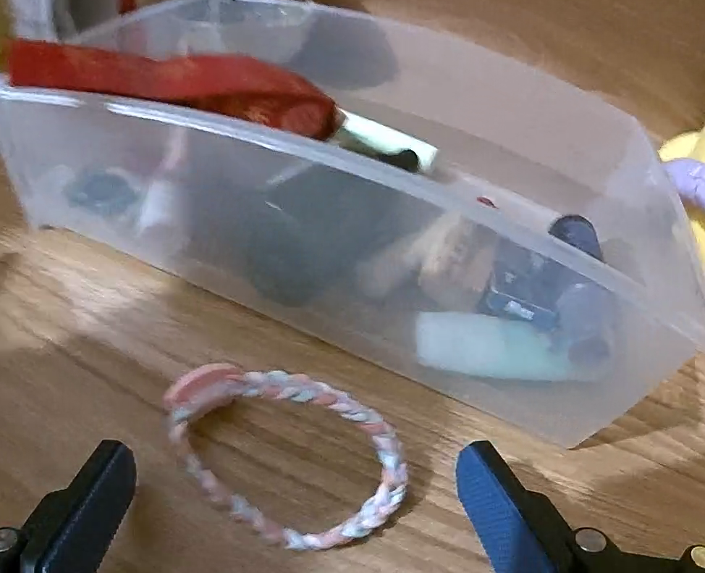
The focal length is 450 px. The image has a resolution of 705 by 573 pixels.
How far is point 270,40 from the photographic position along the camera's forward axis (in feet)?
0.781

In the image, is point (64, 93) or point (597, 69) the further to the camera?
point (597, 69)

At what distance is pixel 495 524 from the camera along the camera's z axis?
0.088 m

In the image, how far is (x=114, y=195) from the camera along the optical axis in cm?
14.1

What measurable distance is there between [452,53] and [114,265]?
194mm

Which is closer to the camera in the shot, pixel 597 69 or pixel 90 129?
pixel 90 129

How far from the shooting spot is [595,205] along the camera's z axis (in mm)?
227

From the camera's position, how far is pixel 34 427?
0.113m

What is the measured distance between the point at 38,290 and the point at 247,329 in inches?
3.64

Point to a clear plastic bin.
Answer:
(656, 356)

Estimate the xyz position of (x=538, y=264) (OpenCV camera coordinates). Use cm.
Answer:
(4.3, -0.6, 9.6)

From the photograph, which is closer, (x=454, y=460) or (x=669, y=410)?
(x=454, y=460)

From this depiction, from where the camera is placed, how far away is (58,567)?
5.4 centimetres

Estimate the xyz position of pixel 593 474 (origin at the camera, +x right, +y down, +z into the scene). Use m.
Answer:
(0.091, 0.065, 0.136)

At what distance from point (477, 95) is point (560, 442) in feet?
0.576

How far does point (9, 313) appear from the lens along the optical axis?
140 mm

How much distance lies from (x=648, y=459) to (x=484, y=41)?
29.5 centimetres

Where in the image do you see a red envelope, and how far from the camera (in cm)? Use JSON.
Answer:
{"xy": [171, 77], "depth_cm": 14.1}

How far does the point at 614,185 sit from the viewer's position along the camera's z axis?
0.677 feet
